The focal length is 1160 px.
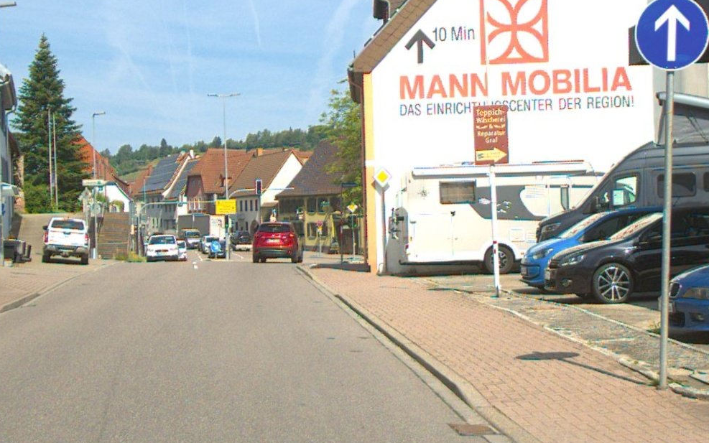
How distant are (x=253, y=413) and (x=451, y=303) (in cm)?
1014

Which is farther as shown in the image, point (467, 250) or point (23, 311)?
point (467, 250)

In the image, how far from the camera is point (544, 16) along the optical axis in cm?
3331

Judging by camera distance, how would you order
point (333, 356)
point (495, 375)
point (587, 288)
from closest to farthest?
point (495, 375), point (333, 356), point (587, 288)

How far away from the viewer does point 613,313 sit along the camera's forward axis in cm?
1665

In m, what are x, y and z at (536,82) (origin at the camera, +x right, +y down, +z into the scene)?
(5.17, -3.75, 33.34)

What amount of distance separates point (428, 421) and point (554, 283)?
10.2m

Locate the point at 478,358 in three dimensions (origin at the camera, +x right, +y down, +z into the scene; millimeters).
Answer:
(1336, 1423, 12674)

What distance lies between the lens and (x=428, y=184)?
30419mm

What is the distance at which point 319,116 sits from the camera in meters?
59.4

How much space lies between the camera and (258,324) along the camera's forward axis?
701 inches

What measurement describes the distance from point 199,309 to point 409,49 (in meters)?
15.1

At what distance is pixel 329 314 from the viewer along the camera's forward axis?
64.3 ft

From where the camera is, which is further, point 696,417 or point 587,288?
point 587,288

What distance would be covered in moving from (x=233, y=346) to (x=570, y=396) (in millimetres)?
5511

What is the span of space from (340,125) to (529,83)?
26.1 m

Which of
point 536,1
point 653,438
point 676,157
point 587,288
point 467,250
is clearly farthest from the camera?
point 536,1

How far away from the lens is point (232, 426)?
891 cm

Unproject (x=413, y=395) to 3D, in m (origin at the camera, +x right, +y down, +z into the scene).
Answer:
(0.54, 1.53, 10.74)

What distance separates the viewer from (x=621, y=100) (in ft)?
109

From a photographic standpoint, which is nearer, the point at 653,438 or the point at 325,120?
the point at 653,438

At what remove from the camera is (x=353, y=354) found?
1384cm

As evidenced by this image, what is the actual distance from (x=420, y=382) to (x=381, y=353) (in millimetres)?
2494
